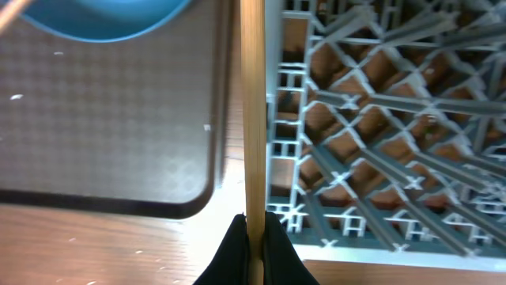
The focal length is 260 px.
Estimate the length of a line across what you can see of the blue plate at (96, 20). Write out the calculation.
Actual size ≈ 10.7 cm
Edges: (28, 21), (168, 21)
Apparent size = 168 - 28 = 140 px
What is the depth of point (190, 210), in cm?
28.1
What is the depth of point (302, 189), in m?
0.263
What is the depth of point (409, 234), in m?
0.268
